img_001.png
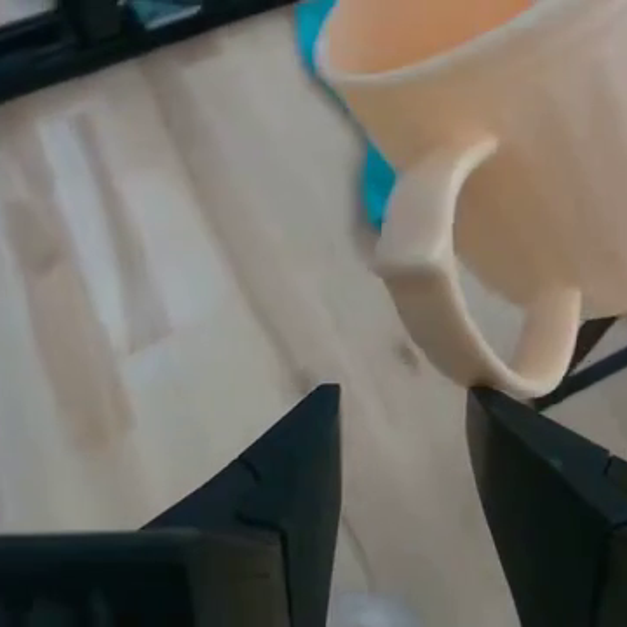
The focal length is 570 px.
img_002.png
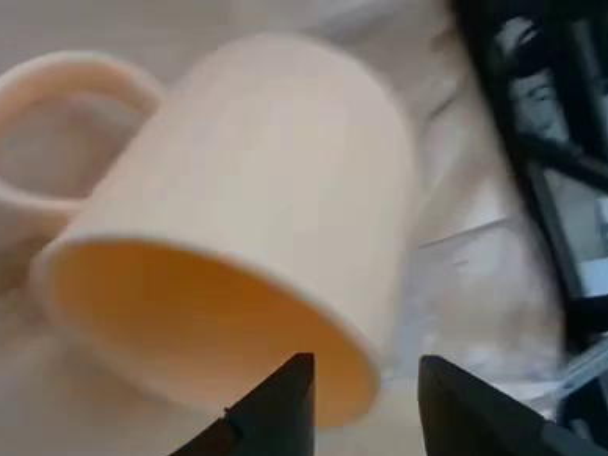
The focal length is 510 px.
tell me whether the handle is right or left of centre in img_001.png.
right
